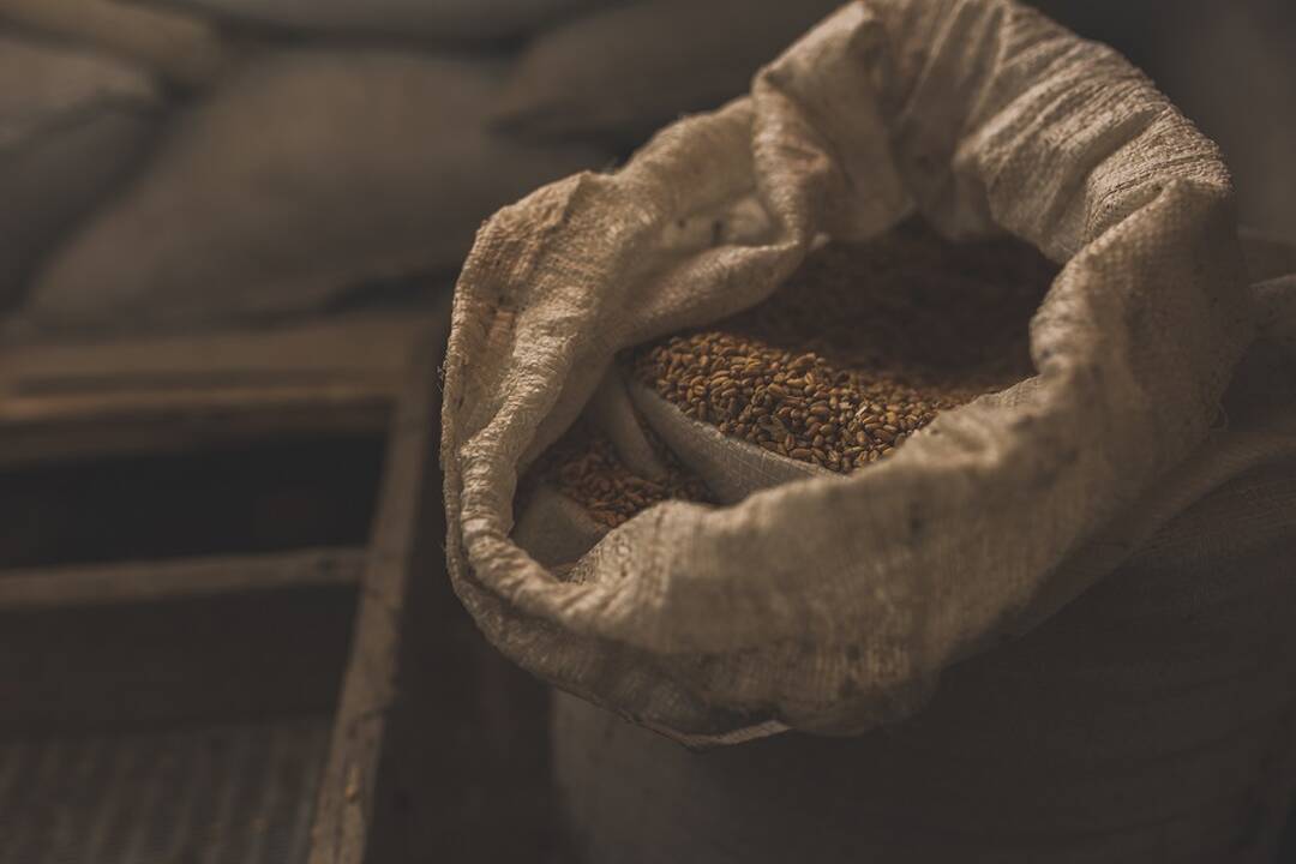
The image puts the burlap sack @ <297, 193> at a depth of one hundred sixty-nine centimetres.
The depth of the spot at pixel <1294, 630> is one hundred two centimetres.
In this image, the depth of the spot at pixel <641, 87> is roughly one hundred sixty-two centimetres.
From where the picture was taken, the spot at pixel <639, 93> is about one hundred sixty-two centimetres away.
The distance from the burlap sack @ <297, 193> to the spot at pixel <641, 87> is thirty-seven centimetres.
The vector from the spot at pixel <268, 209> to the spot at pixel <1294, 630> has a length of one hundred nine centimetres.
